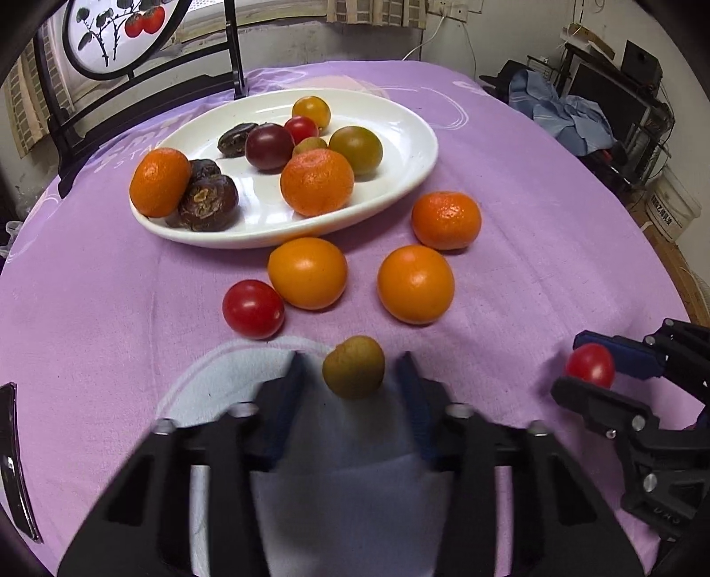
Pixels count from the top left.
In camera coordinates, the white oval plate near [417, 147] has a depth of 19.3 centimeters.
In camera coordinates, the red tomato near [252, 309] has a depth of 11.5 centimeters.
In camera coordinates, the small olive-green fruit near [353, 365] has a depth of 10.5 centimeters.
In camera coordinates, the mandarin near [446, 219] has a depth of 14.2 centimeters.
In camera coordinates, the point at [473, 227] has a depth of 14.4 centimeters.
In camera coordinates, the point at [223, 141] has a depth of 19.7 centimeters.
